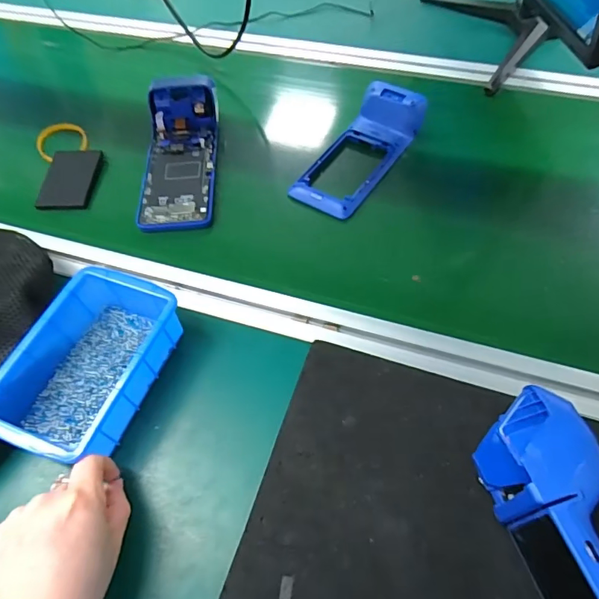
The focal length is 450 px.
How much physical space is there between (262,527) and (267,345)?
145 millimetres

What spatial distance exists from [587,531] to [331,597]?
159 mm

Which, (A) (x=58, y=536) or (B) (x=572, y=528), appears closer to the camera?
(B) (x=572, y=528)

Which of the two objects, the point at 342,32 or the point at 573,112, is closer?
the point at 573,112

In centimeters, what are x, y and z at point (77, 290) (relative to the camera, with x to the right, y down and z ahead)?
(-19.0, -0.8, 38.8)

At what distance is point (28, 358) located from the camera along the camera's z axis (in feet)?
1.186

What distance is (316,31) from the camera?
725mm

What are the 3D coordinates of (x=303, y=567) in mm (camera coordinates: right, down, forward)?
(3, 178, 301)

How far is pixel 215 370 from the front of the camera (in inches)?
15.56

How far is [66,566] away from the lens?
0.257 m

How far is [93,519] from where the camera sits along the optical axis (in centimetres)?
27.3

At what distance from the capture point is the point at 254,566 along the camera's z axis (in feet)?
0.996

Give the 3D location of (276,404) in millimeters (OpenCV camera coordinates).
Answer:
(-19, 85, 366)

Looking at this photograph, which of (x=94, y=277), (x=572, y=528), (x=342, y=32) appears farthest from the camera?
(x=342, y=32)

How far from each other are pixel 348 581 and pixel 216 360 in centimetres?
19.8

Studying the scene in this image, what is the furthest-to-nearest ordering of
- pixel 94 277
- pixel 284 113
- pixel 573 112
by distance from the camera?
1. pixel 284 113
2. pixel 573 112
3. pixel 94 277

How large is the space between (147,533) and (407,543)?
0.184 metres

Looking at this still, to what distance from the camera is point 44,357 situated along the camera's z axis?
0.376m

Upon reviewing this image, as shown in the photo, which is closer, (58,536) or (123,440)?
(58,536)

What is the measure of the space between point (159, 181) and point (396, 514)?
1.369 feet

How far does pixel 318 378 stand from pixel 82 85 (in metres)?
2.382

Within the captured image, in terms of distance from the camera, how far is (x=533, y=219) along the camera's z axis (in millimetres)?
702

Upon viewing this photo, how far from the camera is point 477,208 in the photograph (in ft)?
2.541
